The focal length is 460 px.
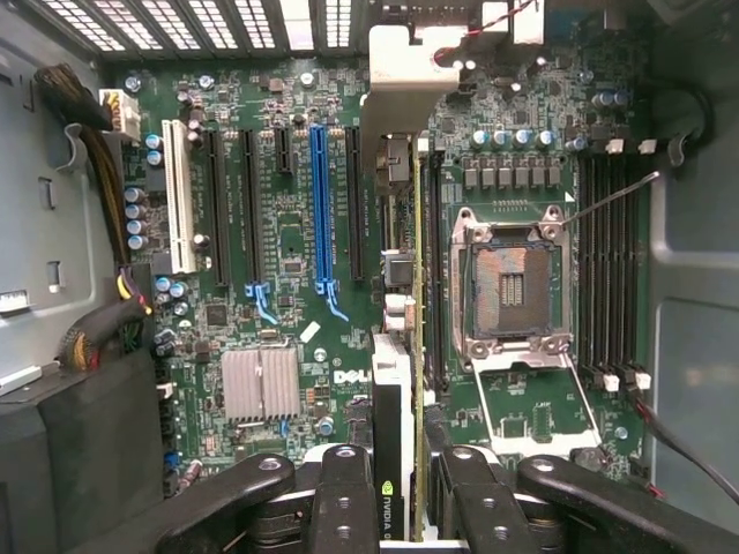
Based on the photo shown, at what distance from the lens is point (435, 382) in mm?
284

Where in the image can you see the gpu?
(390,392)

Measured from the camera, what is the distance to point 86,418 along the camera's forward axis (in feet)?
0.605

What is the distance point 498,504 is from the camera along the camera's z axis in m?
0.083

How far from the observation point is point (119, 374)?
216mm

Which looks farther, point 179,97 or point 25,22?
point 179,97

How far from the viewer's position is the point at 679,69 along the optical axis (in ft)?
0.850

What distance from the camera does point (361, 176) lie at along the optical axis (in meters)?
0.271

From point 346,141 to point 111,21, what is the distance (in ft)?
0.426

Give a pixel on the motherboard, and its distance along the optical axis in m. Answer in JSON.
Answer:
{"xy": [277, 248], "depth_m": 0.275}

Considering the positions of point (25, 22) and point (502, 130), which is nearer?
point (25, 22)

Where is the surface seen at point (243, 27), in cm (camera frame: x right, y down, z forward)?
(-6.3, -12.9, 22.6)

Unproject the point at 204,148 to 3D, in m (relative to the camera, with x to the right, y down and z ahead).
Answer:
(-0.094, -0.078, 0.261)

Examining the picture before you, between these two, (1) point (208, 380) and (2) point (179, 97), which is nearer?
(2) point (179, 97)

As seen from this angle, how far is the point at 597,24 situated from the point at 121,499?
353 mm

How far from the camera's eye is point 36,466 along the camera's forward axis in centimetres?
15.9

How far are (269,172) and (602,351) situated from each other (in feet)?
0.777

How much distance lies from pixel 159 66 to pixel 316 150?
4.12 inches

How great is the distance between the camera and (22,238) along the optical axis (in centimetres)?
19.1

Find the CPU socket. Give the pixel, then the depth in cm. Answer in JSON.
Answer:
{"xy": [508, 284], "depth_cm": 28.5}
